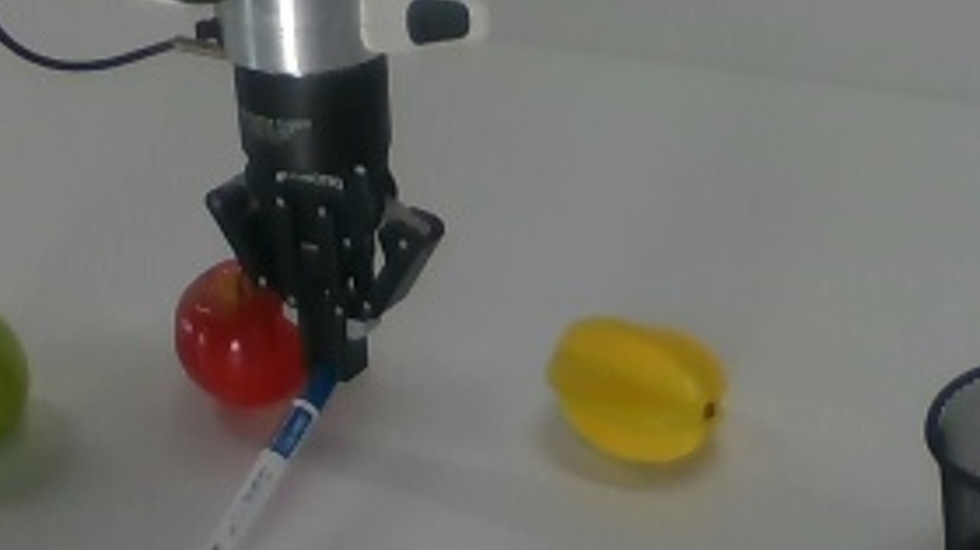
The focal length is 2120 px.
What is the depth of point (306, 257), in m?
1.090
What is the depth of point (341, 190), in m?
1.054
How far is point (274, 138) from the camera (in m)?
1.027
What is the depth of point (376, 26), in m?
1.010
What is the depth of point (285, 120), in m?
1.021
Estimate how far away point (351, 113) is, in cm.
102.8
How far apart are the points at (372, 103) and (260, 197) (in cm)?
9.0
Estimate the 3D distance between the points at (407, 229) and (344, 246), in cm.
3.9
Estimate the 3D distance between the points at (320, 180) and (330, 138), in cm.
3.9
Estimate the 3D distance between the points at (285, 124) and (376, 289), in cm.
10.0
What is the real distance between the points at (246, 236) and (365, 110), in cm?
11.2
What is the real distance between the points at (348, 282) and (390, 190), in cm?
5.3
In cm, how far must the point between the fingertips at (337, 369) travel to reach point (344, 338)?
3.0
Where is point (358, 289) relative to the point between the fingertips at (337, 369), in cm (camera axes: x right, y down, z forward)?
1.5, -4.4, -2.8
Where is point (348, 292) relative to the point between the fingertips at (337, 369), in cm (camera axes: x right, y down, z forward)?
1.1, -4.3, -4.0
